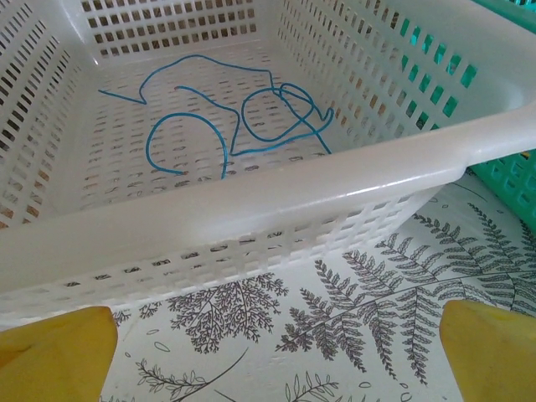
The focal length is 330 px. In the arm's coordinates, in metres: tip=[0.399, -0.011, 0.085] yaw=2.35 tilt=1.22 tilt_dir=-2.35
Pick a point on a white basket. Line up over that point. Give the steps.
White basket: pixel (73, 157)
Going straight down, the gripper lands at: (286, 386)
Gap right in the image: about -0.153 m
Gap up in the image: about 0.154 m
Image right, in the arm's axes = (cos(yaw), sin(yaw)) = (cos(2.35), sin(2.35)) = (-0.703, 0.711)
Image up, in the arm's axes = (-sin(yaw), cos(yaw)) = (-0.711, -0.703)
Move = gap right * image right + gap up * image up = -0.153 * (-0.703, 0.711) + 0.154 * (-0.711, -0.703) = (-0.002, -0.217) m
Target = tip + move = (0.399, -0.011) + (-0.002, -0.217) = (0.397, -0.228) m
Length of the move = sqrt((-0.002)^2 + (-0.217)^2) = 0.217 m
Lined up before moving (within 0.02 m)? 0.217 >= 0.02, so no
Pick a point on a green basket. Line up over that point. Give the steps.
Green basket: pixel (511, 175)
Going straight down, the gripper lands at: (286, 386)
Gap right in the image: about 0.130 m
Gap up in the image: about 0.093 m
Image right, in the arm's axes = (cos(yaw), sin(yaw)) = (cos(2.35), sin(2.35)) = (-0.703, 0.711)
Image up, in the arm's axes = (-sin(yaw), cos(yaw)) = (-0.711, -0.703)
Move = gap right * image right + gap up * image up = 0.130 * (-0.703, 0.711) + 0.093 * (-0.711, -0.703) = (-0.158, 0.027) m
Target = tip + move = (0.399, -0.011) + (-0.158, 0.027) = (0.241, 0.016) m
Length of the move = sqrt((-0.158)^2 + 0.027^2) = 0.160 m
Lined up before moving (within 0.02 m)? 0.160 >= 0.02, so no
